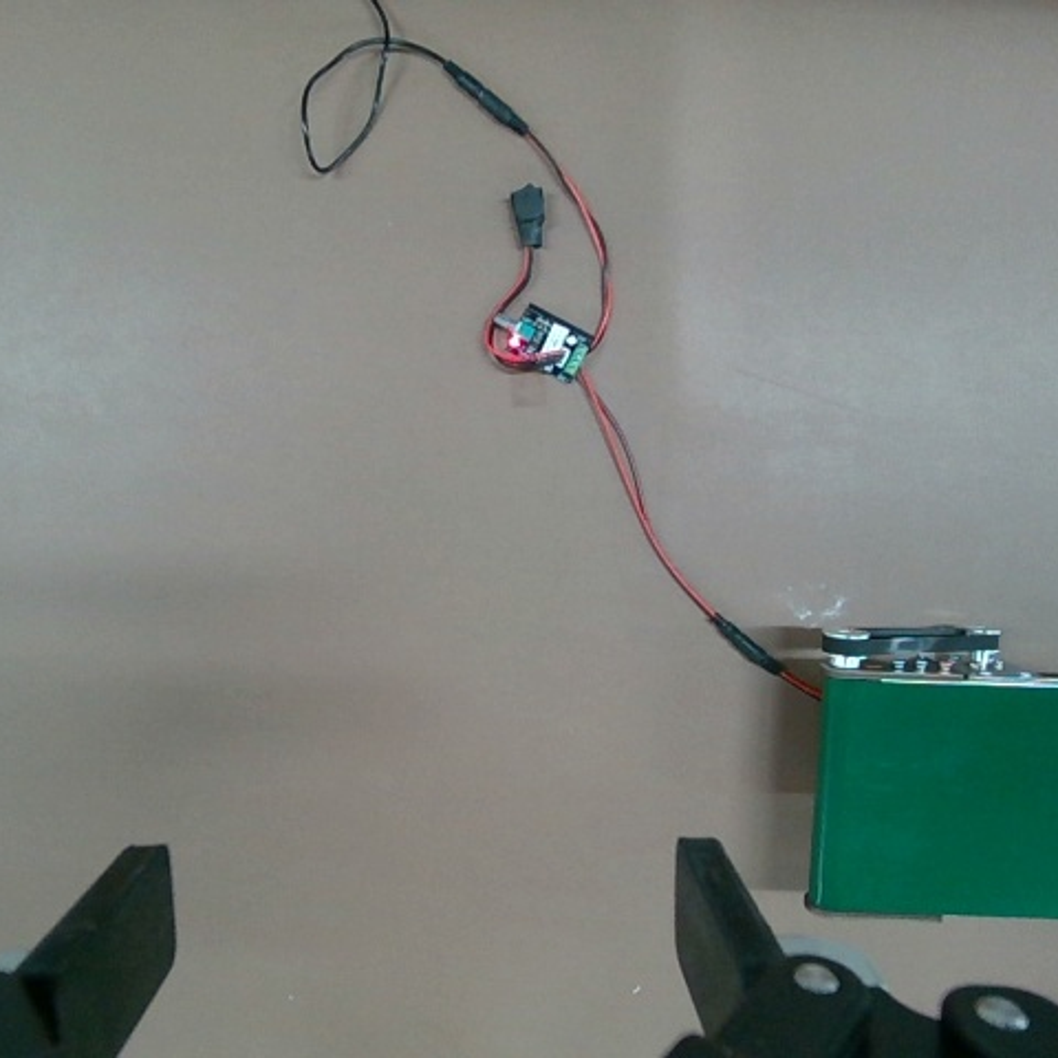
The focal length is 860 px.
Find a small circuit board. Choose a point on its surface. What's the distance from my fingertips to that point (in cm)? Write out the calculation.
Where the fingertips would meet: pixel (429, 861), depth ~ 16.4 cm
Small circuit board: pixel (543, 336), depth ~ 56.1 cm
Forward = object depth - fingertip depth = 56.1 - 16.4 = 39.7 cm
Right of the fingertips ~ 5.0 cm
Down from the fingertips ~ -19.5 cm
Straight-line distance = sqrt(forward**2 + right**2 + down**2) = sqrt(39.7**2 + 5.0**2 + (-19.5)**2) = 44.5 cm
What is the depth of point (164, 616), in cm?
59.7
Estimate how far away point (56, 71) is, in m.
0.562
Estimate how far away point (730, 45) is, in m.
0.549
